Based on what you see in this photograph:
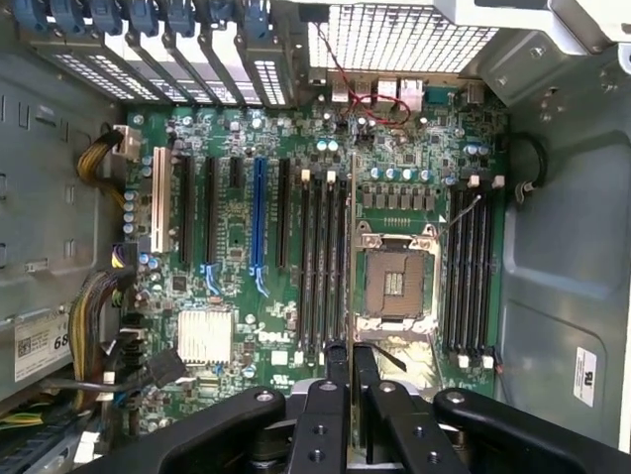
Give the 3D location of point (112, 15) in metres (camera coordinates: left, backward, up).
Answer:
(0.107, -0.204, 0.116)

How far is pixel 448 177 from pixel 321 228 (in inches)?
4.43

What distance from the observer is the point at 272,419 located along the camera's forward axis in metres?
0.097

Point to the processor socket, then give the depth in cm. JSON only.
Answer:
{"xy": [396, 283], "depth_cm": 32.9}

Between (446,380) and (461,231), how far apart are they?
0.127 m

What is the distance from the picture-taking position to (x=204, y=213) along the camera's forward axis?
0.325 metres

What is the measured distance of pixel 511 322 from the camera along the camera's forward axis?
309mm

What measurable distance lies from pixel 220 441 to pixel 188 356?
257 millimetres

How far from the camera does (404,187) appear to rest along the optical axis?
1.070 feet

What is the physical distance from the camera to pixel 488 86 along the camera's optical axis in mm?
308

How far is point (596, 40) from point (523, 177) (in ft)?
0.428

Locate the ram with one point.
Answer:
(353, 248)

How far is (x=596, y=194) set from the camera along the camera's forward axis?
217 mm

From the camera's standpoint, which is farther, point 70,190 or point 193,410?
point 193,410

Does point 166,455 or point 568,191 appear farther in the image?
point 568,191

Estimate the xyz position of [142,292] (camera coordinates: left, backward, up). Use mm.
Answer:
(146, -328, -46)

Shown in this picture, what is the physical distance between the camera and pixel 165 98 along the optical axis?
0.312 meters

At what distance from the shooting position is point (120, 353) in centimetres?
33.0

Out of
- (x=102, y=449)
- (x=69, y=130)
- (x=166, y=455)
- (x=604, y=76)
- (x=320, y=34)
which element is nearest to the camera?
(x=166, y=455)
